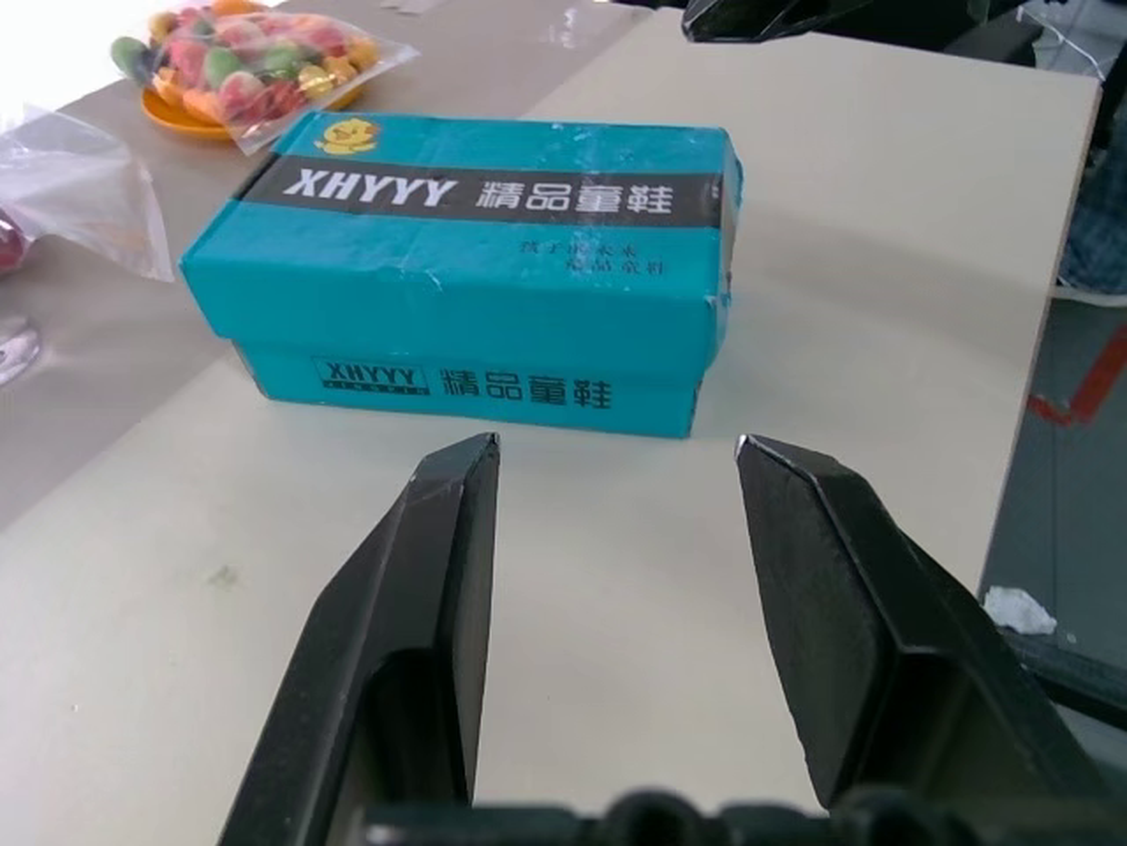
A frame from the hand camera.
length the box please
(A) 0.102 m
(B) 0.203 m
(B)
The box width?
(A) 0.230 m
(B) 0.135 m
(B)
What's the 3D distance the box located at 522,272 to the orange plate located at 173,118?
(A) 0.813 m
(B) 1.693 m
(C) 0.391 m
(C)
